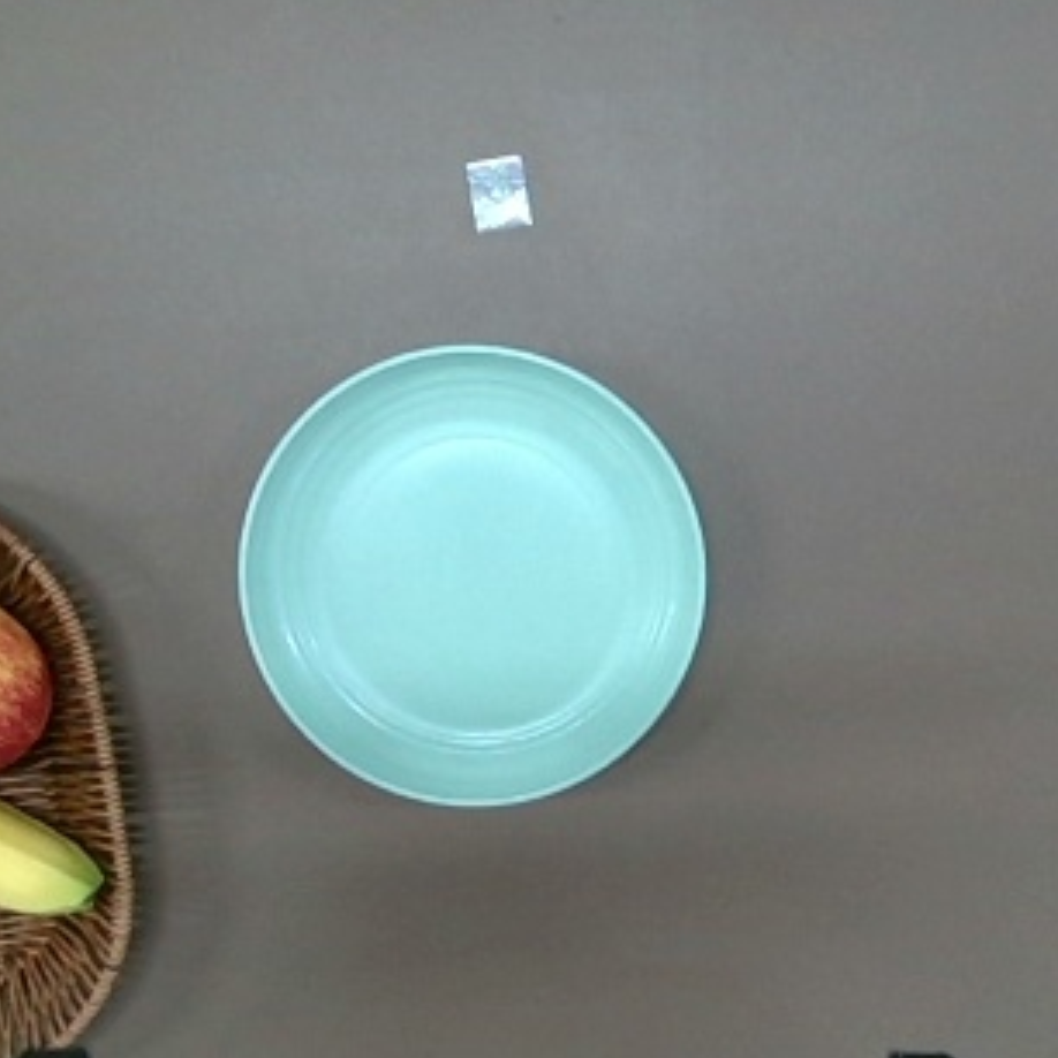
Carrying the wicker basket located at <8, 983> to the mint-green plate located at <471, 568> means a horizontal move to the right in the frame.
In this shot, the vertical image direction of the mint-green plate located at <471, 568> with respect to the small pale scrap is down.
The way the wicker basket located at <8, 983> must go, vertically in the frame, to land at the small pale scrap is up.
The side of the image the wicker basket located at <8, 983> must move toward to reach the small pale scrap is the right.
